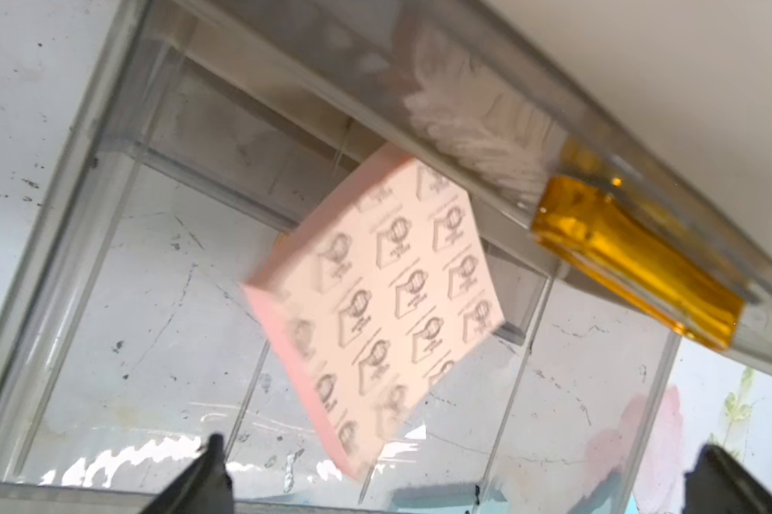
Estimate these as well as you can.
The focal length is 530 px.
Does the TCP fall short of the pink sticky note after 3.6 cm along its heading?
yes

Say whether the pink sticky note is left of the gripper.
yes

